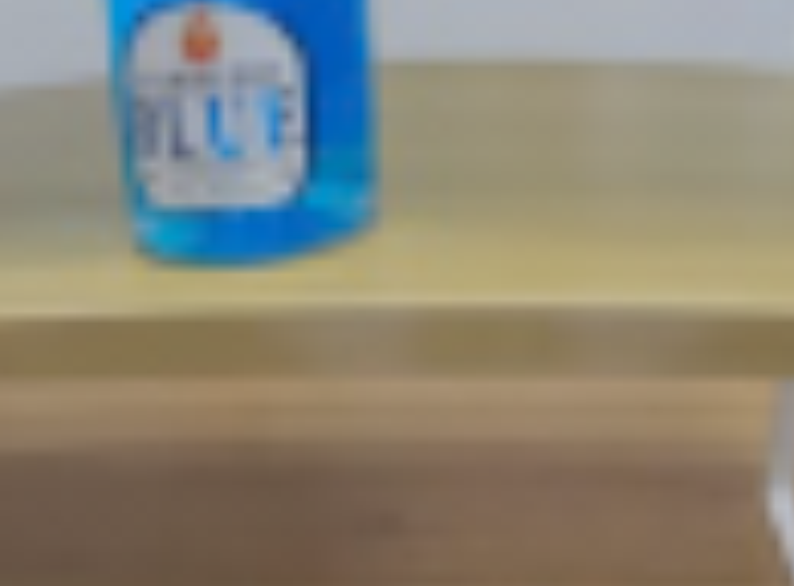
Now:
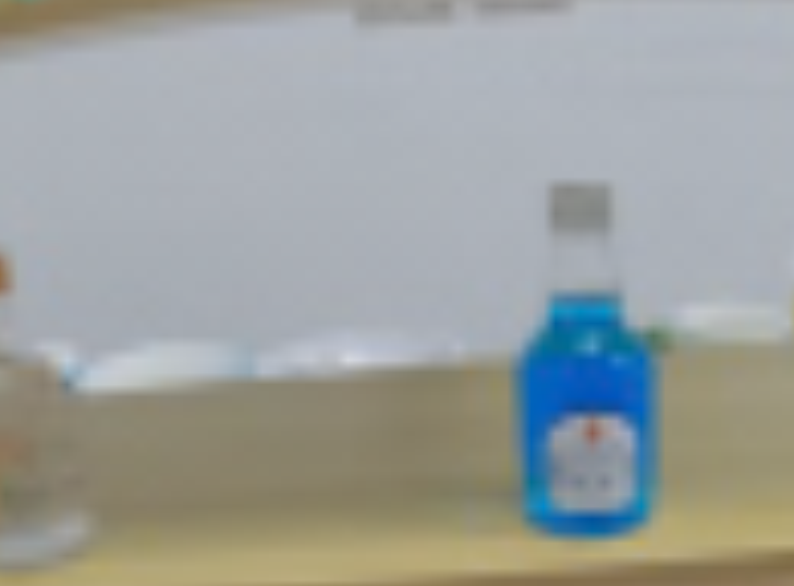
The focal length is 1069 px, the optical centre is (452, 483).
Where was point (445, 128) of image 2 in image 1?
out of view
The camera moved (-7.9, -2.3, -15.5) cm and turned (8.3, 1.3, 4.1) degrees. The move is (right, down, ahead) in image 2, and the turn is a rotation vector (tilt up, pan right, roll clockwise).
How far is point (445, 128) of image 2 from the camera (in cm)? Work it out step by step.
Match in image 1: out of view, so can't triangulate
Estimated depth ≈ 200.4 cm
